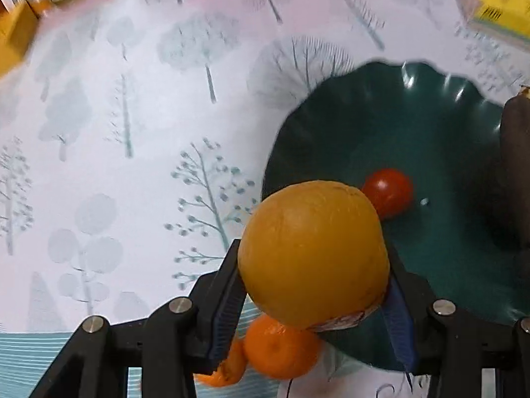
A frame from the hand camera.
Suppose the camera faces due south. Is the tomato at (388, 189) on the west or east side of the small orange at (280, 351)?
west

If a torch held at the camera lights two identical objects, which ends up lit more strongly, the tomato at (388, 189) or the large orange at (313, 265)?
the large orange

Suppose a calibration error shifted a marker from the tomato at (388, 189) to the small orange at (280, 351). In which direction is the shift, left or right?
left

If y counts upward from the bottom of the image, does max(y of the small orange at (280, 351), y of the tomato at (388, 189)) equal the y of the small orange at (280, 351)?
no

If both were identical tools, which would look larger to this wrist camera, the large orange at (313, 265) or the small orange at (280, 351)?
the large orange

